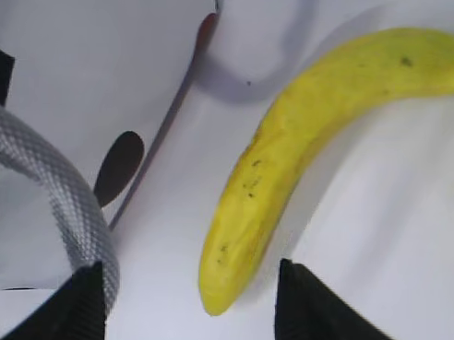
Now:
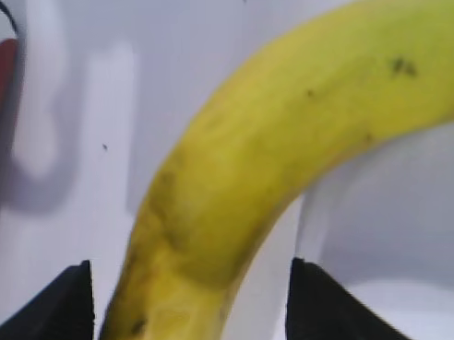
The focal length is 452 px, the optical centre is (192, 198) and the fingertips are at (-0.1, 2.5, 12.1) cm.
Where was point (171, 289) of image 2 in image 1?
[274, 150]
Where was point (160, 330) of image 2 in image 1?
[265, 167]
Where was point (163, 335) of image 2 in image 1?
[266, 170]
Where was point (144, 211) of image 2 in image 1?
[269, 114]
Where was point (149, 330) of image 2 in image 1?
[260, 166]
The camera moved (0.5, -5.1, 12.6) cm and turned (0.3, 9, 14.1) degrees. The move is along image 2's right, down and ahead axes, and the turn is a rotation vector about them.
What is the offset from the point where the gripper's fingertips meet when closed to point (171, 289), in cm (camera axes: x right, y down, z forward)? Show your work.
Match in image 1: (274, 150)
Lens distortion: small
Corrected for the turn = (274, 150) rotated by (-0.3, -9, -14.1) degrees = (189, 143)
Disparity in y = 143 - 289 = -146 px
Pixels from centre = 143 - 198 = -55 px
Depth = (focal length * move down - pixels from centre * move ahead) / disparity = (452 * (-5.1) - (-55) * 12.6) / (-146) = (-2305.2 - (-693)) / (-146) = -1612.2 / (-146) = 11.0 cm
Right of the camera = (x - centre x) * depth / focal length = (171 - 192) * 11.0 / 452 = -0.5 cm
Down from the camera = (y - centre y) * depth / focal length = (289 - 198) * 11.0 / 452 = 2.2 cm
From the fingertips = (right, down, depth) - fingertips = (-0.5, 2.2, 11.0) - (-0.1, 2.5, 12.1) = (-0.4, -0.3, -1.1) cm
Between the fingers? yes
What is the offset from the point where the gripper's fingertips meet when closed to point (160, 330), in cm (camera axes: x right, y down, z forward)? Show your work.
Match in image 1: (265, 167)
Lens distortion: small
Corrected for the turn = (265, 167) rotated by (-0.3, -9, -14.1) degrees = (185, 162)
Disparity in y = 162 - 330 = -168 px
Pixels from centre = 162 - 198 = -36 px
Depth = (focal length * move down - pixels from centre * move ahead) / disparity = (452 * (-5.1) - (-36) * 12.6) / (-168) = (-2305.2 - (-453.6)) / (-168) = -1851.6 / (-168) = 11.0 cm
Right of the camera = (x - centre x) * depth / focal length = (160 - 192) * 11.0 / 452 = -0.8 cm
Down from the camera = (y - centre y) * depth / focal length = (330 - 198) * 11.0 / 452 = 3.2 cm
From the fingertips = (right, down, depth) - fingertips = (-0.8, 3.2, 11.0) - (-0.1, 2.5, 12.1) = (-0.7, 0.7, -1.1) cm
Between the fingers? yes
